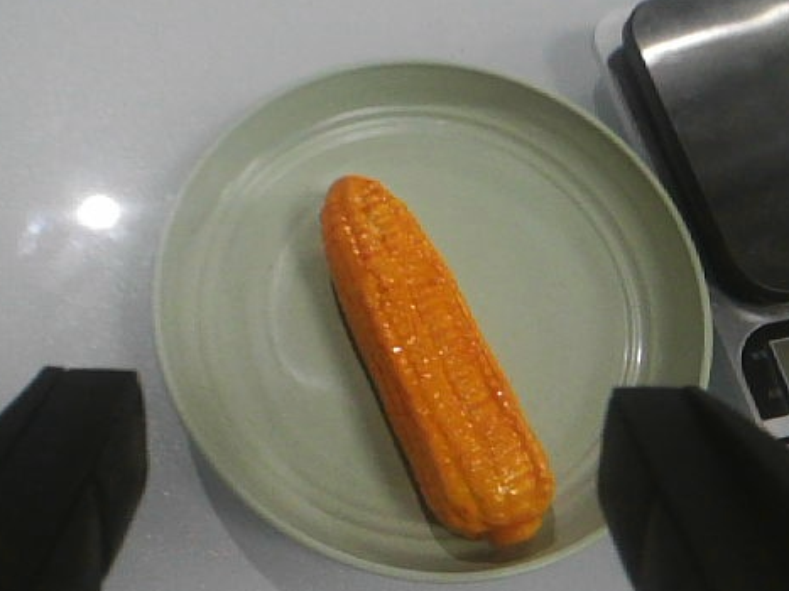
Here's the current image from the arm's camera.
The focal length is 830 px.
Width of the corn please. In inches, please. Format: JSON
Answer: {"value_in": 1.6}
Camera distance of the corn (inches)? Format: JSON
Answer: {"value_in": 10.6}
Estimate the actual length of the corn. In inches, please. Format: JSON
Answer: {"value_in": 5.4}
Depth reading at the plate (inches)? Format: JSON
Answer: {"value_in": 11.4}
